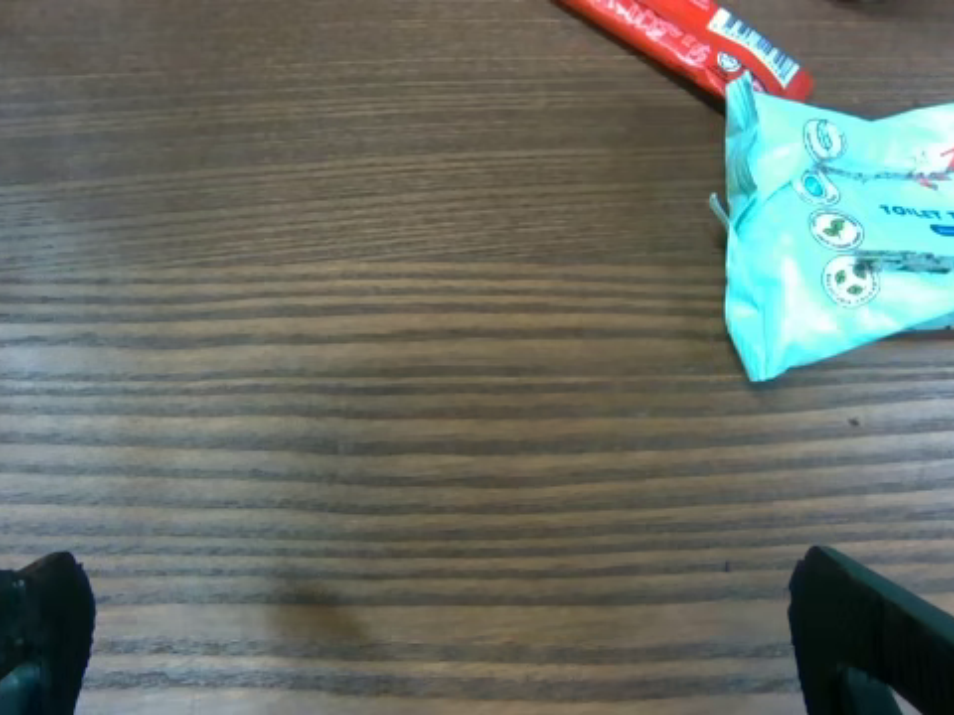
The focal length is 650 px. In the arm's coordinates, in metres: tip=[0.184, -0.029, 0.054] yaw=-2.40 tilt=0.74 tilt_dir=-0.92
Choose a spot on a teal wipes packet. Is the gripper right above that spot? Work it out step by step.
Teal wipes packet: at (913, 215)
Going straight down, the gripper lands at: (427, 569)
Offset right in the image: about 0.129 m
Offset up in the image: about 0.093 m
Image right, in the arm's axes = (cos(yaw), sin(yaw)) = (cos(-2.40), sin(-2.40)) = (-0.737, -0.675)
Image up, in the arm's axes = (-sin(yaw), cos(yaw)) = (0.675, -0.737)
Move = offset right * image right + offset up * image up = 0.129 * (-0.737, -0.675) + 0.093 * (0.675, -0.737) = (-0.032, -0.156) m
Goal = tip + move = (0.184, -0.029) + (-0.032, -0.156) = (0.152, -0.185) m
Length of the move = sqrt((-0.032)^2 + (-0.156)^2) = 0.159 m
Lined up (within 0.02 m)? 0.159 >= 0.02, so no
